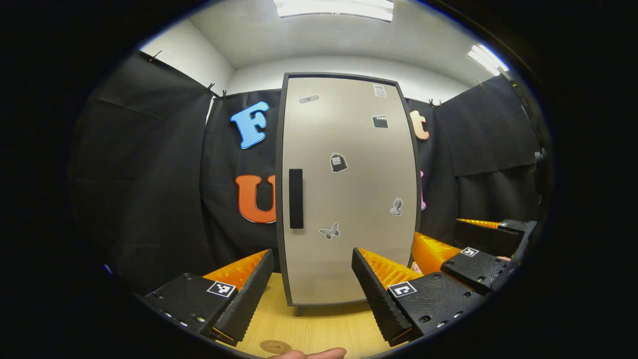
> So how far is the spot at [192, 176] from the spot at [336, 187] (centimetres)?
about 83.0 centimetres
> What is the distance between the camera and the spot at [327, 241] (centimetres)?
about 34.9 centimetres
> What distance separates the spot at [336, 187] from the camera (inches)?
about 14.1 inches
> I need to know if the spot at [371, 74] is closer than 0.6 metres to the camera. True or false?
false
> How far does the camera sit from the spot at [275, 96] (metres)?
about 0.922 metres
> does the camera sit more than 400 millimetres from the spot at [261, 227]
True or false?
true
